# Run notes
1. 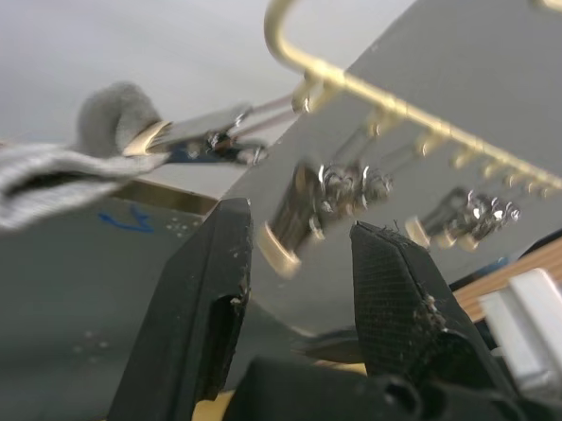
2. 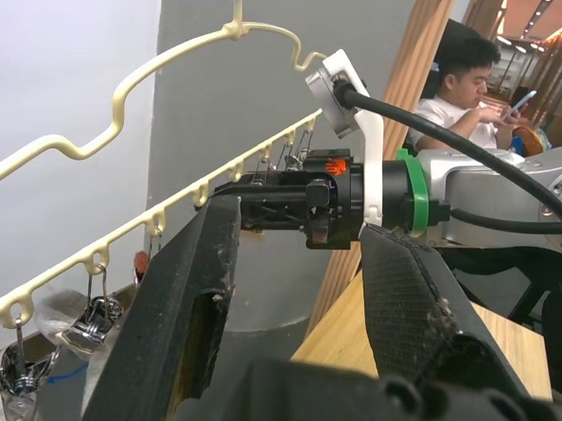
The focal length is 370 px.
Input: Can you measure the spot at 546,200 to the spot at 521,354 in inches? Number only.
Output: 15
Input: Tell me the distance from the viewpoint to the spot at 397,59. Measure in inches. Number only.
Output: 19
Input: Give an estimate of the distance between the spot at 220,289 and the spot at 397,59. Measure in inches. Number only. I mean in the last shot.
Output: 19
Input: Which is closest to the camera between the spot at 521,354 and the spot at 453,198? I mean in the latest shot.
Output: spot at 453,198
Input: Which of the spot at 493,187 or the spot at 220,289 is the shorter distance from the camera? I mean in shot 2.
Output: spot at 220,289
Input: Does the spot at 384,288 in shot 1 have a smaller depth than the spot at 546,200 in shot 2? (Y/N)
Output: Y.
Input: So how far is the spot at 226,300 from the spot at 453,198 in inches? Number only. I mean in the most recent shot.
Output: 7
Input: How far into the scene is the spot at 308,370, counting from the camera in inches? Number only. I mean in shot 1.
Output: 2
